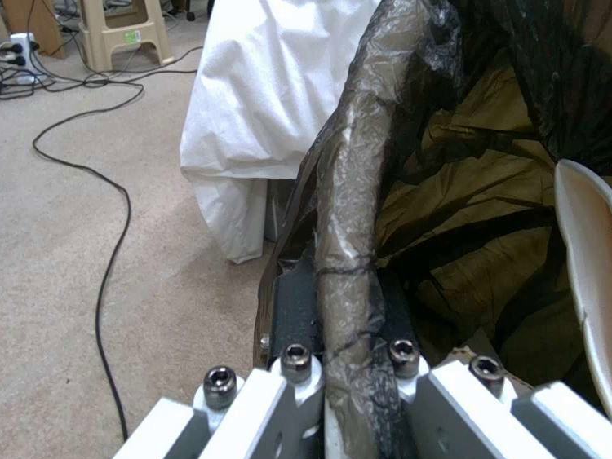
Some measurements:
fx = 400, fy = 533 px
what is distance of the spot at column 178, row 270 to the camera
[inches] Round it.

29 inches

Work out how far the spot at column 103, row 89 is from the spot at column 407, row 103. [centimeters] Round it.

158 centimeters

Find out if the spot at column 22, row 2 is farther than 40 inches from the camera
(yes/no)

yes

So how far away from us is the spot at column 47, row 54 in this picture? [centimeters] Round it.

179 centimeters

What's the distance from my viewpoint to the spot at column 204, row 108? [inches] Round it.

21 inches

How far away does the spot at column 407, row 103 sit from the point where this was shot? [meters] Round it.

0.14 meters

